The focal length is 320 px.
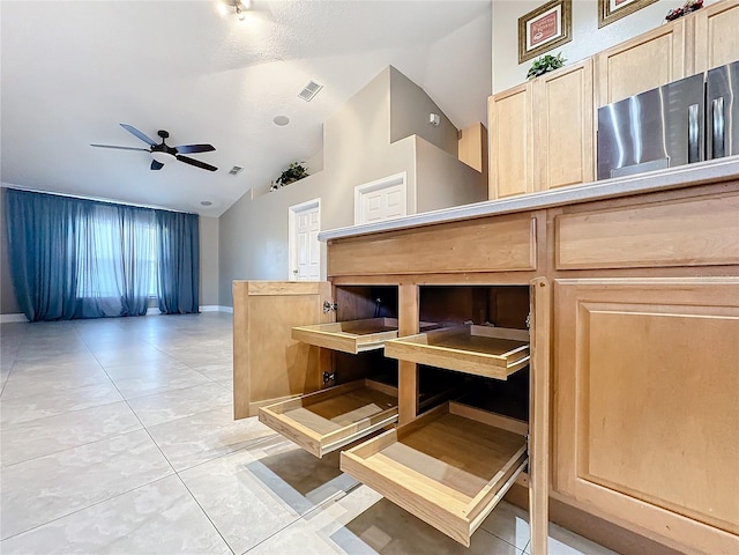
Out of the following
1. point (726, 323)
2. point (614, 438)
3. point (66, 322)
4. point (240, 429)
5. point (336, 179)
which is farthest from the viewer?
point (66, 322)

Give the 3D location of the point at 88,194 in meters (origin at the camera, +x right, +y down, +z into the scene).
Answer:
(-5.71, -1.68, 6.43)

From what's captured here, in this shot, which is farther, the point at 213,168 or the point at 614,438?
the point at 213,168

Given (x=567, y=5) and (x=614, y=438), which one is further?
(x=567, y=5)

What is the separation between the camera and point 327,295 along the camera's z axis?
5.08ft

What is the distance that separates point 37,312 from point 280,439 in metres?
7.56

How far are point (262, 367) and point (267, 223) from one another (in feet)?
17.5

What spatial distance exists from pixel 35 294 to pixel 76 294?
0.59 m

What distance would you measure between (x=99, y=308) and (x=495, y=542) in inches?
335

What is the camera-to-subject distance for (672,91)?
1.79 metres

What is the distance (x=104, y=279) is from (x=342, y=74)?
660 cm

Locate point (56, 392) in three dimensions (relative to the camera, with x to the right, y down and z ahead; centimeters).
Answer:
(-211, 77, 213)

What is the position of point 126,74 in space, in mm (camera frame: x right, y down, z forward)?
(-2853, -2378, 3715)

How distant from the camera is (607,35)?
87.7 inches

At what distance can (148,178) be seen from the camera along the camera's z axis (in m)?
6.08

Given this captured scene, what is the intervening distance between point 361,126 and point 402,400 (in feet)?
12.3

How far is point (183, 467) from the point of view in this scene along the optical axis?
1281mm

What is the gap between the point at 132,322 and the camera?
6.24 meters

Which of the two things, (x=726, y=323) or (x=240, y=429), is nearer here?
(x=726, y=323)

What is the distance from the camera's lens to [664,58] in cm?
191

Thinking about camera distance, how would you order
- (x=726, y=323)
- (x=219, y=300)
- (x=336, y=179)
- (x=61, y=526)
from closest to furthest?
(x=726, y=323) < (x=61, y=526) < (x=336, y=179) < (x=219, y=300)

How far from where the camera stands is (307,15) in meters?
3.10

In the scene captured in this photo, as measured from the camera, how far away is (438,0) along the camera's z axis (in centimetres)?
301
